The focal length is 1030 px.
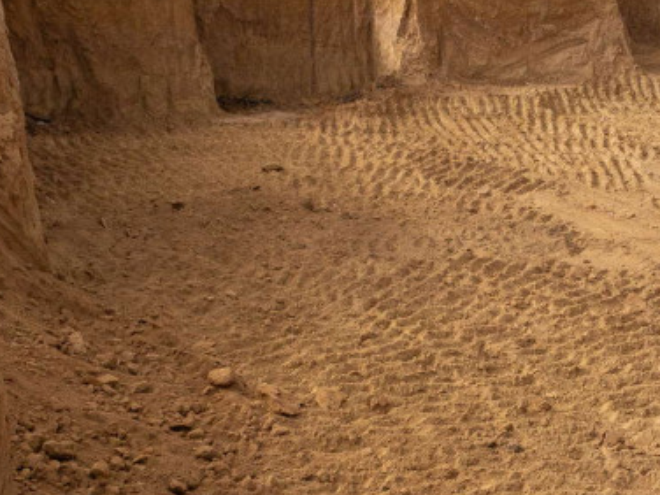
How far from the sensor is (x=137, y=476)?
20.7 feet

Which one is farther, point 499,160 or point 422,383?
point 499,160

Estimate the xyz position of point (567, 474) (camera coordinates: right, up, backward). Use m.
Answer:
(1.49, -1.42, -6.36)

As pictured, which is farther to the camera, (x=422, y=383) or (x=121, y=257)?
(x=121, y=257)

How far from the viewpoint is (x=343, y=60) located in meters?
13.5

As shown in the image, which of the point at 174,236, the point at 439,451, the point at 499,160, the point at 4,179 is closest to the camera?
the point at 439,451

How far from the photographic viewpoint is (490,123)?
41.0 ft

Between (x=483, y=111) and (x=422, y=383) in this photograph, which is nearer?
(x=422, y=383)

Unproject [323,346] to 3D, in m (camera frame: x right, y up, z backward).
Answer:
(-0.03, -0.75, -7.90)

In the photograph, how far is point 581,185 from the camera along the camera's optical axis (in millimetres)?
10764

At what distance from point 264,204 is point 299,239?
90 centimetres

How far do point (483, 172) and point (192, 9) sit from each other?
168 inches

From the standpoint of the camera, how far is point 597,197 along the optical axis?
34.2 feet

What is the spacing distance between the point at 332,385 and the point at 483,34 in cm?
751

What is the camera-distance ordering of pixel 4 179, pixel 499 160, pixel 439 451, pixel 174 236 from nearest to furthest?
1. pixel 439 451
2. pixel 4 179
3. pixel 174 236
4. pixel 499 160

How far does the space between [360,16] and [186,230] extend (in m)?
5.02

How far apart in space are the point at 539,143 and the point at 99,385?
21.7ft

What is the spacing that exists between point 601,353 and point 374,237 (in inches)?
106

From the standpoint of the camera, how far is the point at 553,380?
734 cm

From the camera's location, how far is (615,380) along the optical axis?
7282 mm

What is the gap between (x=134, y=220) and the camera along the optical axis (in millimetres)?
9983

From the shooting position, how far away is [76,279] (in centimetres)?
873

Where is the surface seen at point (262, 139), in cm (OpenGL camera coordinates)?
(-75, 124, -1191)
